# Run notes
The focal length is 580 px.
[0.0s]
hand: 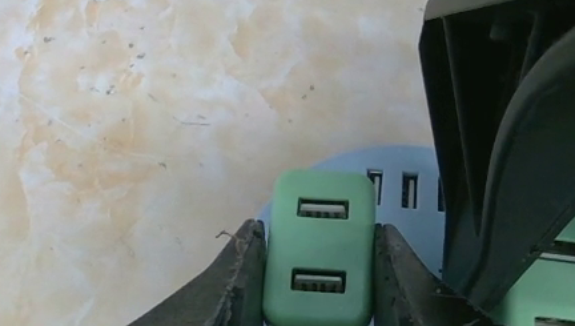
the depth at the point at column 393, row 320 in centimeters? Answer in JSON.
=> {"result_cm": 9.5}
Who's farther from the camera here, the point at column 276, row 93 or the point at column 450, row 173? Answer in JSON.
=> {"result": "point at column 276, row 93"}
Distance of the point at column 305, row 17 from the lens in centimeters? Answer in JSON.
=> {"result_cm": 25.9}
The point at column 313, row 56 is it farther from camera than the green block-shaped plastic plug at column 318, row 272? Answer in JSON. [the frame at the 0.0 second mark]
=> {"result": true}
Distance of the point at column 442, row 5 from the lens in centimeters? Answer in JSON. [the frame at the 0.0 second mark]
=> {"result_cm": 11.8}
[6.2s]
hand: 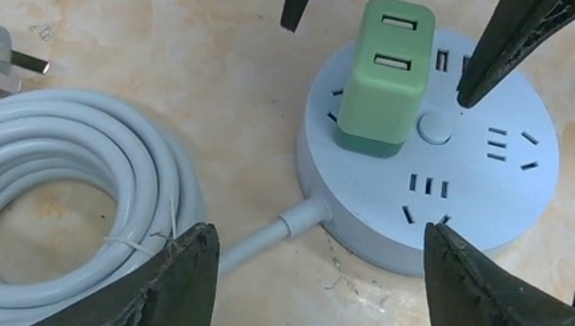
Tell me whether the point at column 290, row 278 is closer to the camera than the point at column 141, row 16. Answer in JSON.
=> {"result": true}
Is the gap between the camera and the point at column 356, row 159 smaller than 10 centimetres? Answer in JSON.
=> {"result": false}
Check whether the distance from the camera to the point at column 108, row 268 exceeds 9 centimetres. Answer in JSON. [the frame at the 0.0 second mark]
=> {"result": true}
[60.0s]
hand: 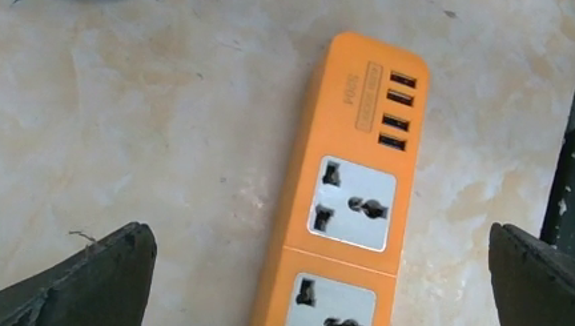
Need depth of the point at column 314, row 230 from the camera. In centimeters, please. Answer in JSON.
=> {"result_cm": 22.6}
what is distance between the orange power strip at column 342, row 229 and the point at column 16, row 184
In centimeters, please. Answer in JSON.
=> {"result_cm": 13.2}
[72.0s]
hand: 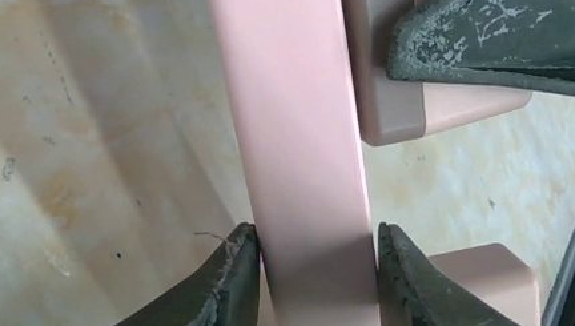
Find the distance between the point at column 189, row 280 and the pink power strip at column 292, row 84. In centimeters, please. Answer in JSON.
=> {"result_cm": 4.5}
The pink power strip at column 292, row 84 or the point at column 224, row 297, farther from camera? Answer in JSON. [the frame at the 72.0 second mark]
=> {"result": "pink power strip at column 292, row 84"}
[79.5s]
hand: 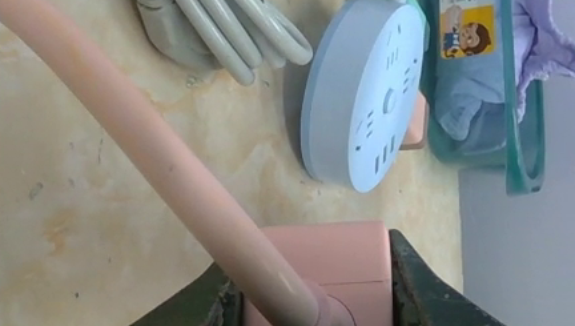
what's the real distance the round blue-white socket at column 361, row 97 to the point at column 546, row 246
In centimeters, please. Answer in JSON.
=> {"result_cm": 49.4}
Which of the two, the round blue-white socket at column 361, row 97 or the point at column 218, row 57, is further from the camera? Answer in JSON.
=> {"result": "round blue-white socket at column 361, row 97"}
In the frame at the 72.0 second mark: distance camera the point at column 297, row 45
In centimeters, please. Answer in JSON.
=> {"result_cm": 12.0}
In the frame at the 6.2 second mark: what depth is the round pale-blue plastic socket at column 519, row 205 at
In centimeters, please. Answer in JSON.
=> {"result_cm": 22.1}
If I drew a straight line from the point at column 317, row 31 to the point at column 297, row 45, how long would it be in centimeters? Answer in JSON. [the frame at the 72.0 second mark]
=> {"result_cm": 0.5}
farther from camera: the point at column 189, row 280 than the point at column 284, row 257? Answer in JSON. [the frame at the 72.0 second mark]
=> {"result": false}
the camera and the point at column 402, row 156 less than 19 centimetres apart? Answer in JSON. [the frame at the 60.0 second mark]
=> {"result": false}
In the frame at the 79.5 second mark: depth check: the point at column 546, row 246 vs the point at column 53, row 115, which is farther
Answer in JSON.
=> {"result": "point at column 546, row 246"}
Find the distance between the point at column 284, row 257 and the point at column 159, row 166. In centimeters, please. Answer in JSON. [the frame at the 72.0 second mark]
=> {"result_cm": 6.3}
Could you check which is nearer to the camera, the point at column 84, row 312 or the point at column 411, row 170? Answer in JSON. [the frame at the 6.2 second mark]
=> {"result": "point at column 84, row 312"}
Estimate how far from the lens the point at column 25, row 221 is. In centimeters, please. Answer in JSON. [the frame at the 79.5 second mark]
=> {"result_cm": 17.3}
